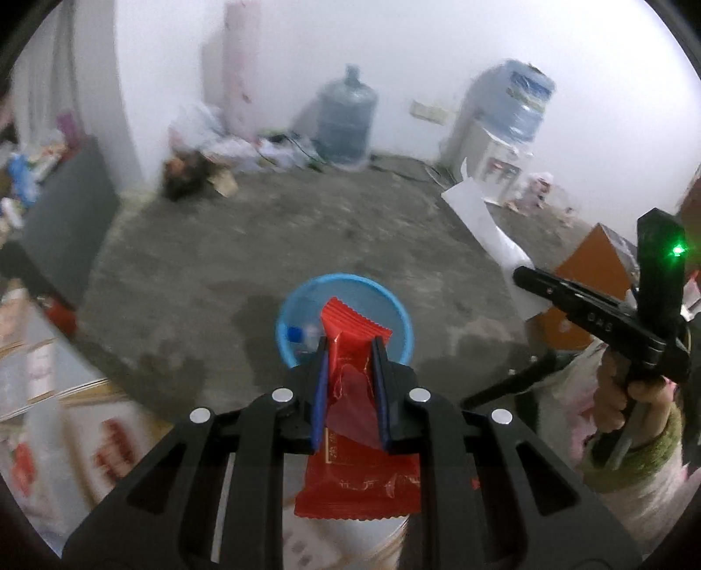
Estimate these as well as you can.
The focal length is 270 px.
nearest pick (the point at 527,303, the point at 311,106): The point at 527,303.
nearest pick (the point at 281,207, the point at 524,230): The point at 281,207.
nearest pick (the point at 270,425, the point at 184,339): The point at 270,425.
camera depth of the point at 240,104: 97.9 cm.
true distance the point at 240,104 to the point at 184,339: 103.8 cm.
